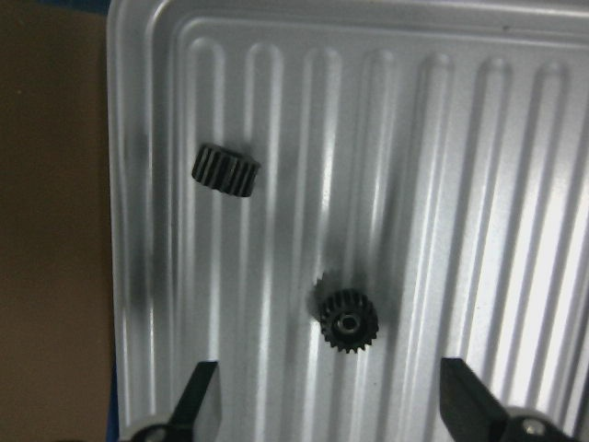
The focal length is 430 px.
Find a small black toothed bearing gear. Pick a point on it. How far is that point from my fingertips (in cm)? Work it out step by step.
Where the fingertips would meet: at (327, 375), depth ~ 16.0 cm
Small black toothed bearing gear: at (348, 318), depth ~ 16.2 cm
Ahead = object depth - fingertip depth = 16.2 - 16.0 = 0.2 cm
Right of the fingertips ~ 0.8 cm
Down from the fingertips ~ -2.1 cm
Total distance = sqrt(ahead**2 + right**2 + down**2) = sqrt(0.2**2 + 0.8**2 + (-2.1)**2) = 2.3 cm
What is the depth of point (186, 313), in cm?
16.9
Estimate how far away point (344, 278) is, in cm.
16.6
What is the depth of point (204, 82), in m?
0.15
